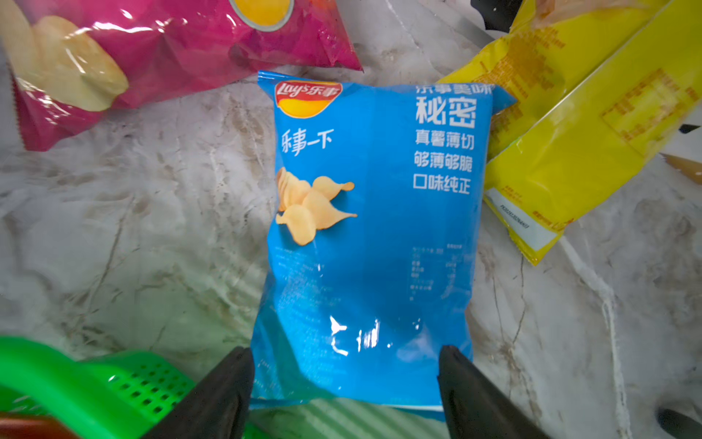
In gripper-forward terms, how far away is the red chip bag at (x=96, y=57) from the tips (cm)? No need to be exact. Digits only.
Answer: 11
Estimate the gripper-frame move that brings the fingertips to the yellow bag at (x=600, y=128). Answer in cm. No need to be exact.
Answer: right 14, up 7, forward 8
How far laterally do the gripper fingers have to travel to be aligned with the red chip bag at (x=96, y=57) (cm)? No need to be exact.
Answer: left 15
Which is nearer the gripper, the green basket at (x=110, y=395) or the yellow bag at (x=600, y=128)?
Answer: green basket
